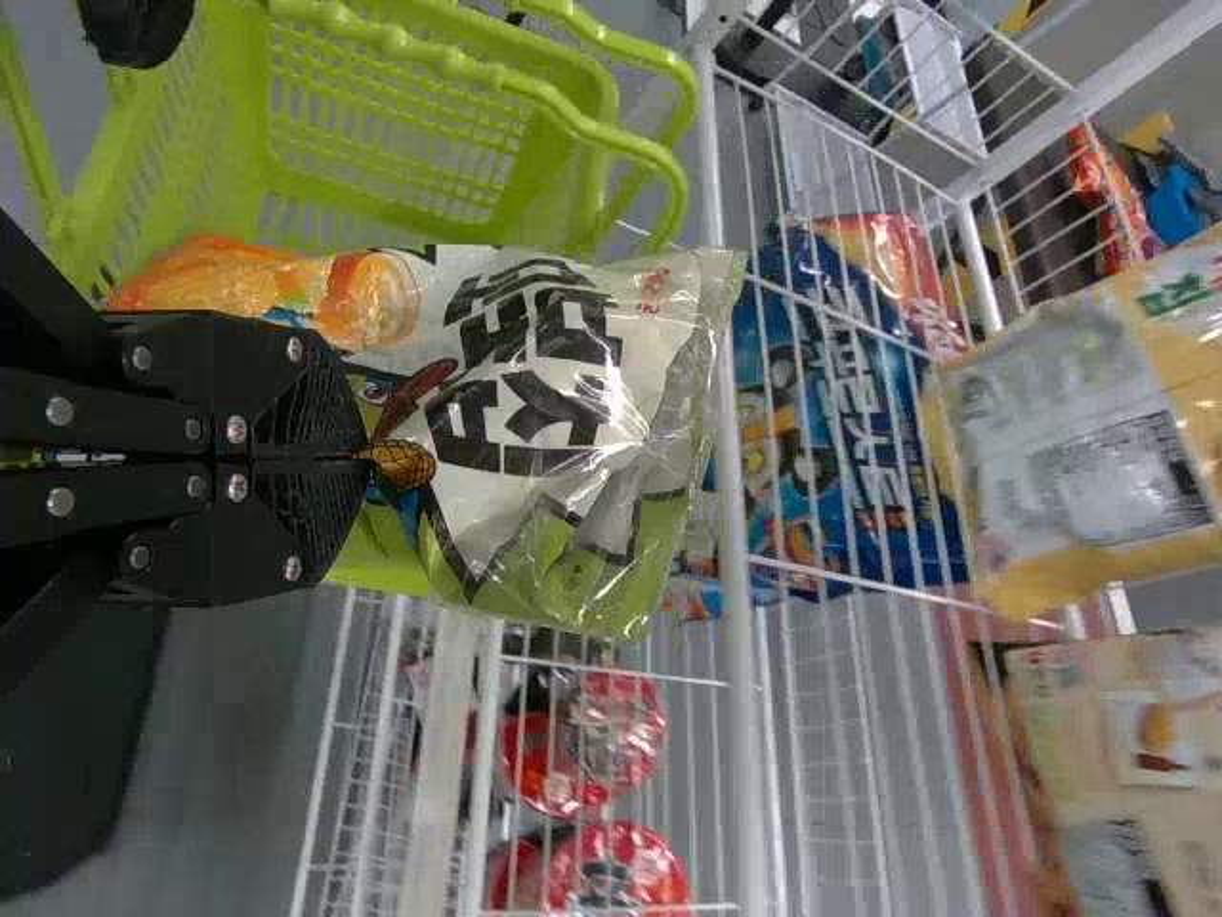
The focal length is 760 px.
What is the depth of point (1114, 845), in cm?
31.3
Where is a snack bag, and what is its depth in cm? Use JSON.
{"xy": [1075, 428], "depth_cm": 38.3}
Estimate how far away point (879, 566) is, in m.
0.471
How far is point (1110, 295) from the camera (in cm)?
39.7
